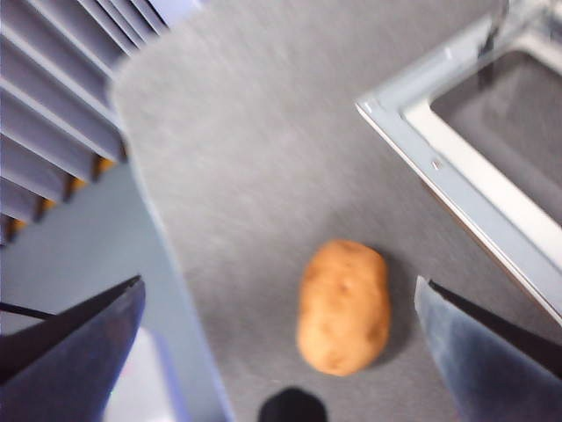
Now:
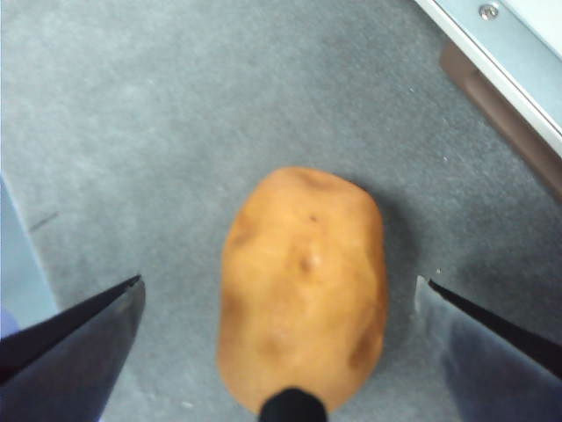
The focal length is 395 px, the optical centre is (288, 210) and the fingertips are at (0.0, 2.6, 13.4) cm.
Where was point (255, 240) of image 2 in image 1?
[318, 276]
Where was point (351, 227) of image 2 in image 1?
[367, 269]
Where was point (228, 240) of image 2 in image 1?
[302, 278]
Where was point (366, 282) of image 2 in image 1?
[375, 297]
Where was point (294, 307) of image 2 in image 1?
[338, 308]
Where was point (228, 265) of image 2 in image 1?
[303, 289]
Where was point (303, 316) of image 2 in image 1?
[342, 313]
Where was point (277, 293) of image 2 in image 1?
[329, 301]
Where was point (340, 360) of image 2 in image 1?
[362, 336]
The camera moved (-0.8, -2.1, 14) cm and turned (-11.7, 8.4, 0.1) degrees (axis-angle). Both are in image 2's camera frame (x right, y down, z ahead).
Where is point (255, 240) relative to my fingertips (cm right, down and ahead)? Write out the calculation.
Match in image 1: (318, 276)
Lens distortion: small
With the camera's turn undone = (318, 276) rotated by (11.7, -8.4, -0.1) degrees = (260, 195)
Shift in y = 195 − 240 = -45 px
Pixels from centre = 195 − 210 = -15 px
Depth = (focal length × move down − pixels from centre × move ahead) ÷ shift = (395 × (-2.1) − (-15) × 14) ÷ (-45) = (-829.5 − (-210)) ÷ (-45) = -619.5 ÷ (-45) = 13.8 cm
Right of the camera = (x − centre x) × depth ÷ focal length = (255 − 288) × 13.8 ÷ 395 = -1.2 cm
Down from the camera = (y − centre y) × depth ÷ focal length = (240 − 210) × 13.8 ÷ 395 = 1.0 cm
From the fingertips = (right, down, depth) − fingertips = (-1.2, 1.0, 13.8) − (0.0, 2.6, 13.4) = (-1.2, -1.6, 0.4) cm
Between the fingers? maybe
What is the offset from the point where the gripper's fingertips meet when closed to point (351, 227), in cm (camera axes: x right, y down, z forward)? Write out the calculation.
Match in image 1: (367, 269)
Lens distortion: small
With the camera's turn undone = (367, 269) rotated by (11.7, -8.4, -0.1) degrees = (307, 187)
Shift in x = 307 − 351 = -44 px
Pixels from centre = 307 − 288 = 19 px
Depth = (focal length × move right − pixels from centre × move ahead) ÷ shift = (395 × (-0.8) − 19 × 14) ÷ (-44) = (-316 − 266) ÷ (-44) = -582 ÷ (-44) = 13.2 cm
Right of the camera = (x − centre x) × depth ÷ focal length = (351 − 288) × 13.2 ÷ 395 = 2.1 cm
Down from the camera = (y − centre y) × depth ÷ focal length = (227 − 210) × 13.2 ÷ 395 = 0.6 cm
From the fingertips = (right, down, depth) − fingertips = (2.1, 0.6, 13.2) − (0.0, 2.6, 13.4) = (2.1, -2.0, -0.2) cm
Between the fingers? no
